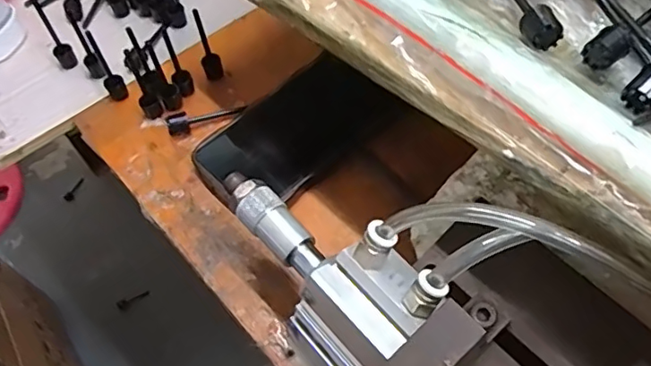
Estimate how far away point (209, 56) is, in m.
0.41
